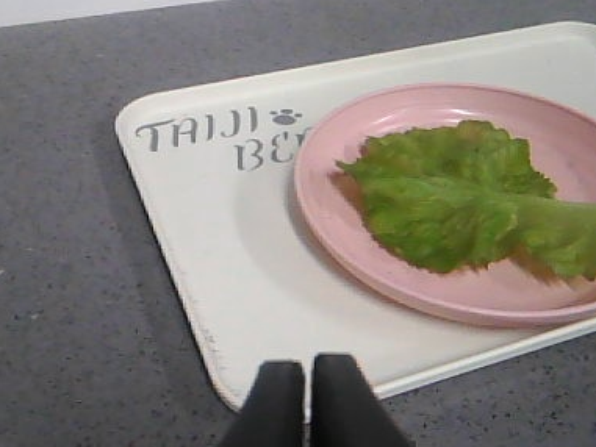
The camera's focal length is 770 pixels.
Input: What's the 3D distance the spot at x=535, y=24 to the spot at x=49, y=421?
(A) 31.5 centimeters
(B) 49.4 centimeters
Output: B
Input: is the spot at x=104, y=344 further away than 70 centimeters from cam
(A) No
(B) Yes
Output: A
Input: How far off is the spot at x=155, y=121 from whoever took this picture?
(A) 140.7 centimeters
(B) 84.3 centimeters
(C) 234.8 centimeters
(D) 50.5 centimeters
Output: D
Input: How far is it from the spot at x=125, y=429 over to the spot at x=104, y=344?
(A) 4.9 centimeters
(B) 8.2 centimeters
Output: A
